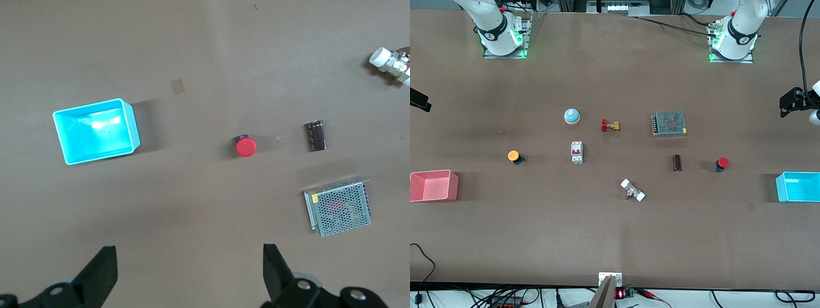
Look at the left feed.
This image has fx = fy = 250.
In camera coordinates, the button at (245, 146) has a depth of 0.481 m.
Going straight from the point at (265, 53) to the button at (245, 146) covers 0.208 m.
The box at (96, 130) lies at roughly 0.556 m from the camera.
